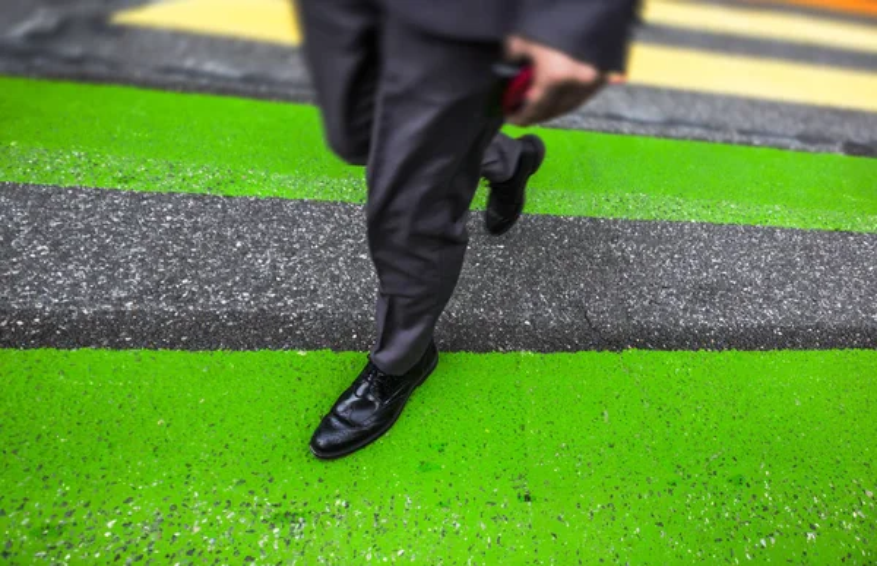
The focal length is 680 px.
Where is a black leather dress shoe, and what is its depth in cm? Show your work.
Pixel: (369, 408)
Endpoints: (314, 454), (437, 350)
Size in pixels = sqrt((437 - 314)^2 + (454 - 350)^2) = 161 px
True size: about 25.0 cm
Distance from the camera = focal length * true size / size in pixels = 680 * 25.0 / 161 = 105.6 cm
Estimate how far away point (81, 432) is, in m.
1.008
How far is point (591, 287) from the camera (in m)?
1.383
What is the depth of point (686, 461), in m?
1.101
